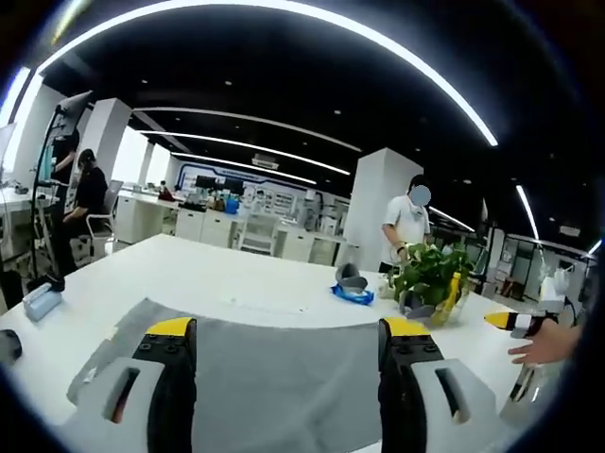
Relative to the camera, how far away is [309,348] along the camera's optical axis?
380 mm

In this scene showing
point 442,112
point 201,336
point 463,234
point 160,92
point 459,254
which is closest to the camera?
point 201,336

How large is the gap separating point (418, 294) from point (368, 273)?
2.140ft

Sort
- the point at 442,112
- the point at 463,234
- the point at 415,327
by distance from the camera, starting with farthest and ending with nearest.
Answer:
the point at 463,234
the point at 442,112
the point at 415,327

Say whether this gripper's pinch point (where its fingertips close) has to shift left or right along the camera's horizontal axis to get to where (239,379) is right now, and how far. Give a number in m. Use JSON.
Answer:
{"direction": "left", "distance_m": 0.088}

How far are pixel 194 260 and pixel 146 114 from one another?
536.8cm

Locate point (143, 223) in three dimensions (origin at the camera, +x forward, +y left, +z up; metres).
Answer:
(2.763, 2.662, 0.119)

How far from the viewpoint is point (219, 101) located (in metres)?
2.99

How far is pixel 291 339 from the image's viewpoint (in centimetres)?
40.5

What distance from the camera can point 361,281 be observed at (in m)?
0.70

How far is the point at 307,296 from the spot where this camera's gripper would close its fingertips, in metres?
0.59

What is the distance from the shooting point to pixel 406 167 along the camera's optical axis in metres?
3.38

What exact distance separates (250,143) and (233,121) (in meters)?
1.15

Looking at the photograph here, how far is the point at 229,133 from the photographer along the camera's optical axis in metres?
4.64

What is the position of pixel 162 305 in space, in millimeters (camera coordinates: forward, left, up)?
(376, 318, -180)

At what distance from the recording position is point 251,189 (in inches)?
211.59

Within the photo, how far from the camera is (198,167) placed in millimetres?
5241

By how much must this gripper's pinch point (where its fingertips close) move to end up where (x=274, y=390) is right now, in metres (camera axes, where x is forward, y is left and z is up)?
(0.119, 0.031, -0.206)

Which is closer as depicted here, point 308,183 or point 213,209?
point 213,209

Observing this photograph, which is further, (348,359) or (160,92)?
(160,92)

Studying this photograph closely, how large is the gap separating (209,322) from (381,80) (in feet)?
8.97

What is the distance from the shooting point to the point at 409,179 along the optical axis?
11.108 ft

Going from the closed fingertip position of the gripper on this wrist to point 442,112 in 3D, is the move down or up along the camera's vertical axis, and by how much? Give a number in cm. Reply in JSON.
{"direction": "up", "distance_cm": 164.2}

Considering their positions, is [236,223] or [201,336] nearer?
[201,336]

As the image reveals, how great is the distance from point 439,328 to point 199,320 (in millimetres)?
768

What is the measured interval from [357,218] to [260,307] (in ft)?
11.73

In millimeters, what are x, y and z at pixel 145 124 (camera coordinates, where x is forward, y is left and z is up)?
(3818, 4210, 2968)
